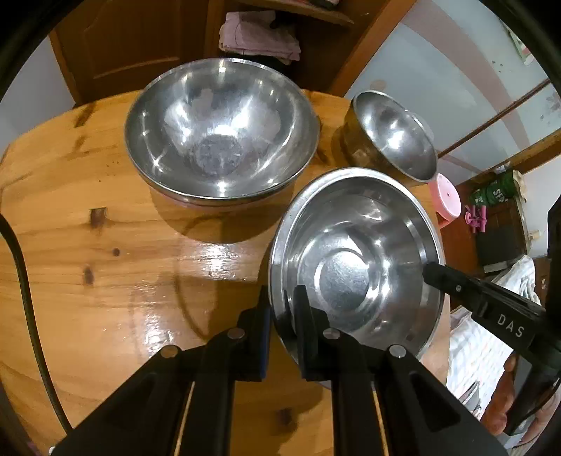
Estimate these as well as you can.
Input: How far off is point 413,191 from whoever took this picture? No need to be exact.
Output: About 23 cm
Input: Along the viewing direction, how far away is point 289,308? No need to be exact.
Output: About 11 cm
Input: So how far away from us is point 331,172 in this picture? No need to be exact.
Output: About 13 cm
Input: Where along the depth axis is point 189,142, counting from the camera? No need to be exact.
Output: About 13 cm
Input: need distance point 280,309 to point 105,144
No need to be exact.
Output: About 22 cm
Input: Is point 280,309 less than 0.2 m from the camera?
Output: Yes
